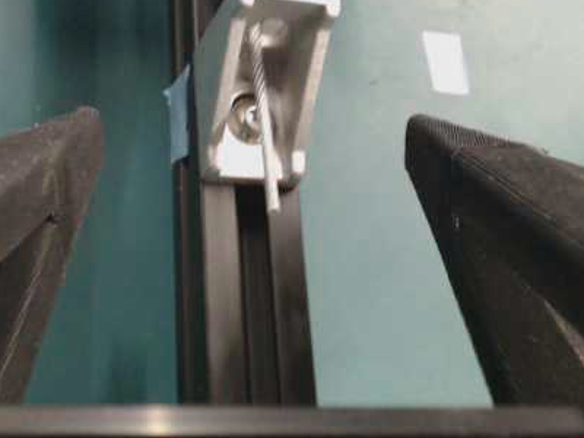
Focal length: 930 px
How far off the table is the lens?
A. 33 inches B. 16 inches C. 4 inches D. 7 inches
D.
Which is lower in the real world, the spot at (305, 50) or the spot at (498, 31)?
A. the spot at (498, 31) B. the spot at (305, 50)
A.
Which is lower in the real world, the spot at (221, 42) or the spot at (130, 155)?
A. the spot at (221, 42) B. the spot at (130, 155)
B.
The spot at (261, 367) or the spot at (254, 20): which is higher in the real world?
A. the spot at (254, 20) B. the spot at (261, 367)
A.
